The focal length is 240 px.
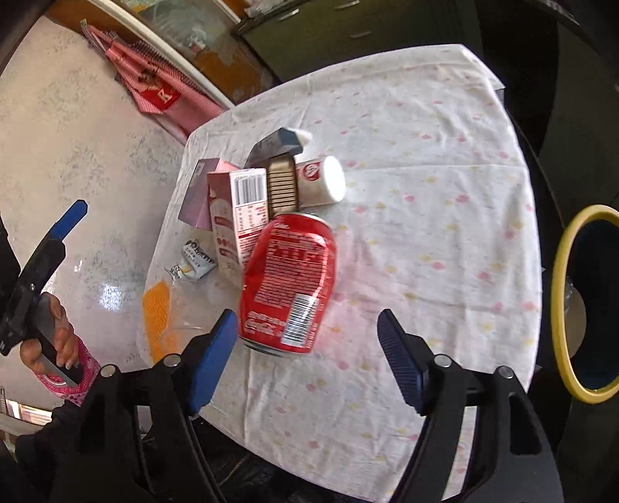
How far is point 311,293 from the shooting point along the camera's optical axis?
0.172 metres

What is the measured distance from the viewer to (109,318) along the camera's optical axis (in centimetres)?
66.7

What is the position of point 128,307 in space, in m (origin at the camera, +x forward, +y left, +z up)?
(0.752, 0.730, -0.221)

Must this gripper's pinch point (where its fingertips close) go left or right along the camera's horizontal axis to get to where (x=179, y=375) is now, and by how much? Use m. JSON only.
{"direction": "left", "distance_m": 0.045}

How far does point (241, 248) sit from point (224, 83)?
112.9 centimetres

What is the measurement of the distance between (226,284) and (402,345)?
24.2 cm

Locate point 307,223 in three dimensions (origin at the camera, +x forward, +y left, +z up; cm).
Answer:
(18.4, 0.0, 2.3)

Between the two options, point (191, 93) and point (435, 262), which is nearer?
point (435, 262)

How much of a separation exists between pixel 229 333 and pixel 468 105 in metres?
0.326

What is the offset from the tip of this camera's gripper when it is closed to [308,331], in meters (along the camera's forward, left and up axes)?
(0.039, 0.001, -0.021)

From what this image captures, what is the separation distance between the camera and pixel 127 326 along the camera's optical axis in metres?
0.732

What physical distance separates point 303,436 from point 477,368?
0.163m

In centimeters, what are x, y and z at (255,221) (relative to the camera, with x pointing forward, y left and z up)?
(20.7, 4.6, 2.9)

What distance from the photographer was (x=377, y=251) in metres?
0.203

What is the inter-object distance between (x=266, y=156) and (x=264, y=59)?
1.427 metres

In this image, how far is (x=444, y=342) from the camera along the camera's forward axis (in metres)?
0.151

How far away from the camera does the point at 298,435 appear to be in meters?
0.177

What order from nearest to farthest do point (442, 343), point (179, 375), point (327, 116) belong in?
1. point (179, 375)
2. point (442, 343)
3. point (327, 116)

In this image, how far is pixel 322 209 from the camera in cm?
24.7

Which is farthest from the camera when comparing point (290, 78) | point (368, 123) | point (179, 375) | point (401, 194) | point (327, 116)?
point (290, 78)

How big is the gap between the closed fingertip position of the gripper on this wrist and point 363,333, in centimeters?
7.8

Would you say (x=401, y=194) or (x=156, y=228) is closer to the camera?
(x=401, y=194)

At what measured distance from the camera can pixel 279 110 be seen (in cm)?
36.2

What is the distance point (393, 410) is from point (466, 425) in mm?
65

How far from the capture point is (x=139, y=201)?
82.8 cm

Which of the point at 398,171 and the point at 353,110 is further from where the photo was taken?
the point at 353,110

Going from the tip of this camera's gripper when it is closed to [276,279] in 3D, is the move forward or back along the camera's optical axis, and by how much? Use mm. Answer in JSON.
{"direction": "forward", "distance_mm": 49}
